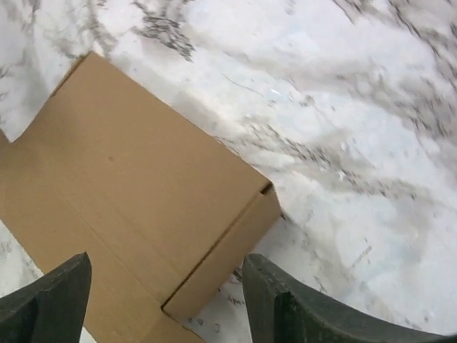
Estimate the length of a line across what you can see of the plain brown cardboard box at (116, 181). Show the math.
True size ≈ 18.6 cm
Edges: (48, 99), (211, 296)
Size in pixels = √((211 − 48)² + (296 − 99)²) = 256 px
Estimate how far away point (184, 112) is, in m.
0.283
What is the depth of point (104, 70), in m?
0.255
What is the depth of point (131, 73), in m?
0.312
